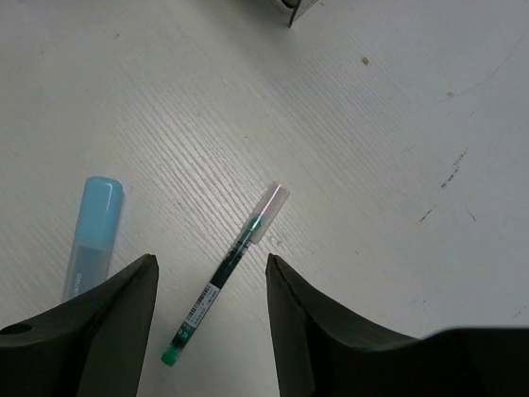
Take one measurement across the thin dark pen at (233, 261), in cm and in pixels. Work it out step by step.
Real size: about 14.1 cm
Edges: (168, 364), (281, 186)
Apparent size = sqrt((281 - 168)^2 + (364 - 186)^2) = 211 px
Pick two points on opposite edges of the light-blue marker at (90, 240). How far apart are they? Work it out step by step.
Real size: about 2.4 cm
Edges: (74, 237), (112, 245)
Apparent size = sqrt((112 - 74)^2 + (245 - 237)^2) = 39 px
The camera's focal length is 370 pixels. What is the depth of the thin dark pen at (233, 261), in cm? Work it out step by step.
Depth = focal length * real size / apparent size = 370 * 14.1 / 211 = 24.7 cm
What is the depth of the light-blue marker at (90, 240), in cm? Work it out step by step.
Depth = focal length * real size / apparent size = 370 * 2.4 / 39 = 22.8 cm
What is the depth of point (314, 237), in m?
0.26
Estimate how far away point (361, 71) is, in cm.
28.3
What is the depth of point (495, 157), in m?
0.29
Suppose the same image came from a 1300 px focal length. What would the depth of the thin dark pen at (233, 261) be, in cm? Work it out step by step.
Depth = focal length * real size / apparent size = 1300 * 14.1 / 211 = 86.9 cm
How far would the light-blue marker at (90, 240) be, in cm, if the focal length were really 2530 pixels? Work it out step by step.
Depth = focal length * real size / apparent size = 2530 * 2.4 / 39 = 155.7 cm
